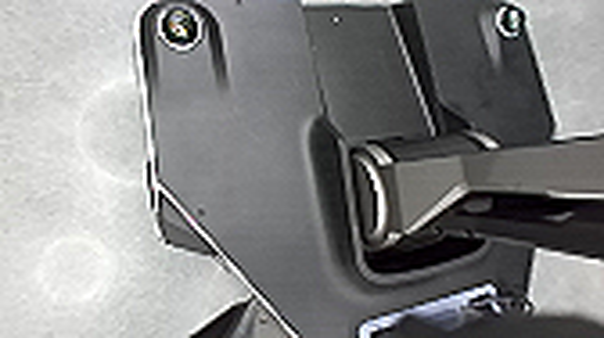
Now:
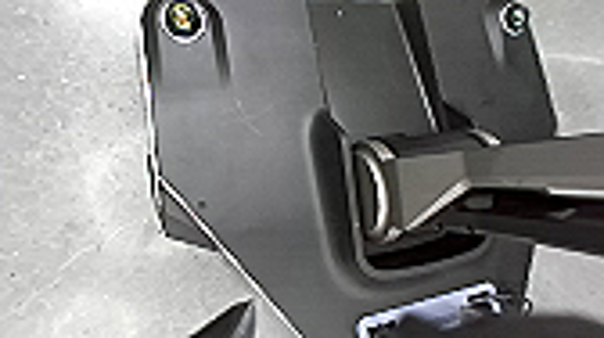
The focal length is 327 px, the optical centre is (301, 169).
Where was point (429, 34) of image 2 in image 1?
[426, 37]
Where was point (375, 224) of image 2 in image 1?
[375, 228]
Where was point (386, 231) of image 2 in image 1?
[386, 235]
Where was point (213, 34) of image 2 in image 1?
[210, 41]
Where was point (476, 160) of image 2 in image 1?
[474, 163]
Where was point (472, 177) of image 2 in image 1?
[471, 181]
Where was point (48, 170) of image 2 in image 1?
[47, 178]
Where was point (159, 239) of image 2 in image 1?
[160, 246]
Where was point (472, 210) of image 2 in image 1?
[471, 213]
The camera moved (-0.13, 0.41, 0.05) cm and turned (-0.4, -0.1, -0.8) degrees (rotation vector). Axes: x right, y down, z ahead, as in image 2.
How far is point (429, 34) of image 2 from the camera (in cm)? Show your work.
In image 1: (426, 37)
Lens distortion: small
Corrected for the turn = (426, 37) rotated by (0.4, 0.1, 0.8) degrees = (429, 36)
Disparity in y = 36 - 34 = 2 px, too small to triangulate
Estimated depth ≈ 52.0 cm
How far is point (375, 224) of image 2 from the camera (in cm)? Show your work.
In image 1: (375, 228)
Lens distortion: small
Corrected for the turn = (375, 228) rotated by (0.4, 0.1, 0.8) degrees = (375, 227)
Disparity in y = 227 - 224 = 3 px, too small to triangulate
Estimated depth ≈ 36.3 cm
